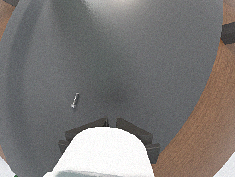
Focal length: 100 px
The direct distance between the bolt @ x=75, y=100 and the spot at pixel x=33, y=124 works out to 160 millimeters.
The image puts the spot at pixel x=33, y=124 at a depth of 194 millimeters.
The 3D distance between the spot at pixel x=69, y=107 and the spot at pixel x=218, y=51 comes to 1590 millimeters.
